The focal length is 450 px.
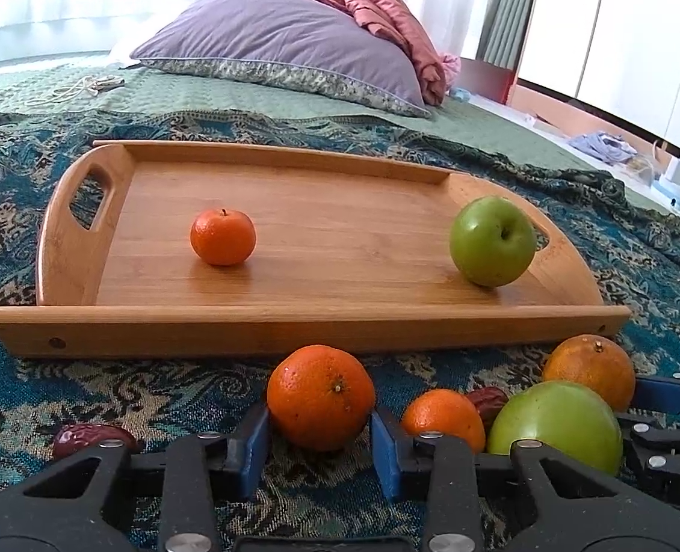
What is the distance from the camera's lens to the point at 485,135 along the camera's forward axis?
88.4 cm

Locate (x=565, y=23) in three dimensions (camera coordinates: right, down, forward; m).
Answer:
(0.824, -0.932, 1.298)

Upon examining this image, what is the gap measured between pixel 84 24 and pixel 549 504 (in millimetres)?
1788

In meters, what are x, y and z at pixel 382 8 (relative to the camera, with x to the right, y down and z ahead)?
(0.116, -0.702, 1.021)

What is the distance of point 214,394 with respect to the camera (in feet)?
0.565

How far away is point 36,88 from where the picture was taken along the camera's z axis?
0.681m

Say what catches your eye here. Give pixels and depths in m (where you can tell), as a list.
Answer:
- small mandarin [223,237]: 0.230 m
- smaller mandarin [444,419]: 0.147 m
- dark date [85,440]
- large green apple [557,430]: 0.132 m
- wooden tray [301,331]: 0.191 m

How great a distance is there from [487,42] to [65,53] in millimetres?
1639

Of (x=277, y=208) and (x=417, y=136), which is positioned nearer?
(x=277, y=208)

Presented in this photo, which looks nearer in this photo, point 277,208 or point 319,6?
point 277,208

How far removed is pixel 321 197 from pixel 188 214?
0.111m

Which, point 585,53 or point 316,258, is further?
point 585,53

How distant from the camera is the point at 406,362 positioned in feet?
0.712

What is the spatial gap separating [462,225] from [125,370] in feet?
0.668

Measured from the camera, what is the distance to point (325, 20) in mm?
922

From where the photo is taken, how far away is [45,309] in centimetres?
15.5

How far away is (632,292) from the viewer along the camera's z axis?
14.15 inches

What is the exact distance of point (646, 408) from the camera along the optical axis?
0.194 metres
